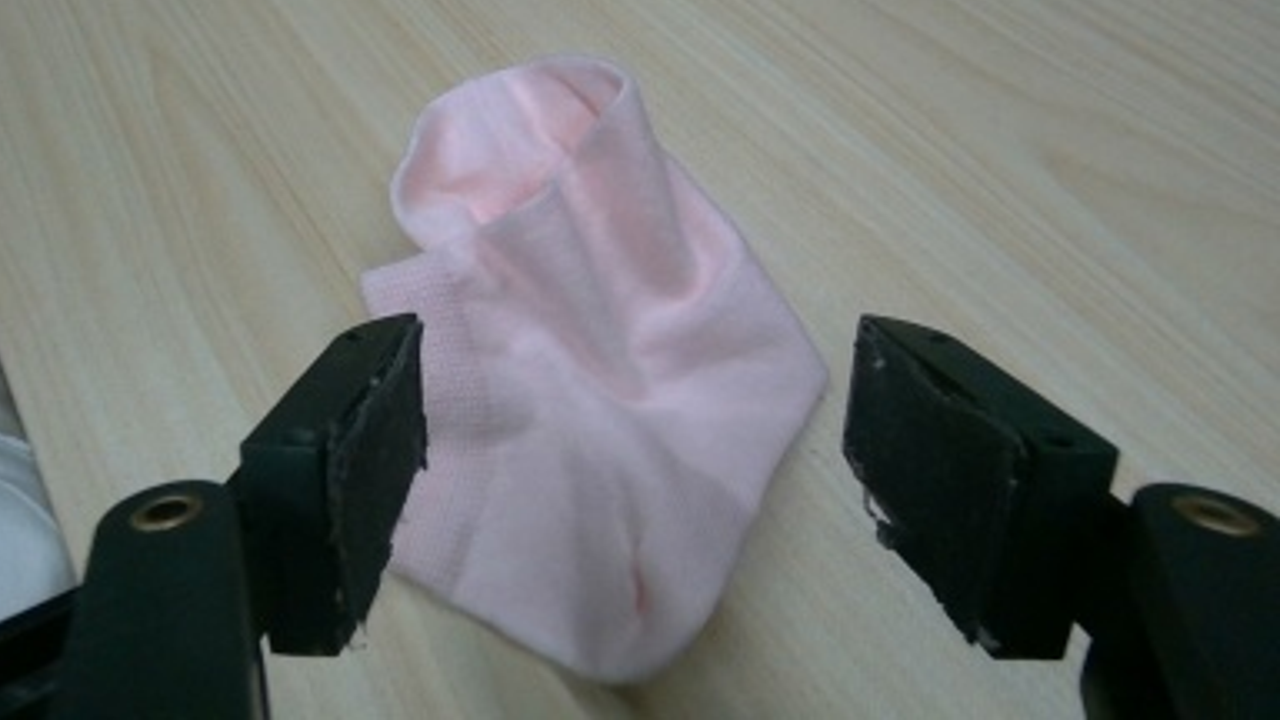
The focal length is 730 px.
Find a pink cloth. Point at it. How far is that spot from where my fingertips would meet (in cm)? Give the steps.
Where the fingertips would meet: at (628, 375), depth ≈ 11.2 cm
Pink cloth: at (625, 368), depth ≈ 16.0 cm
Ahead = object depth - fingertip depth = 16.0 - 11.2 = 4.8 cm
Right of the fingertips ≈ 0.3 cm
Down from the fingertips ≈ 0.2 cm
Straight-line distance = sqrt(ahead^2 + right^2 + down^2) = sqrt(4.8^2 + 0.3^2 + 0.2^2) = 4.8 cm
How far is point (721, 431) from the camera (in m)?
0.155
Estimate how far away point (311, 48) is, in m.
0.220
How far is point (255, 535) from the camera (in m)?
0.069
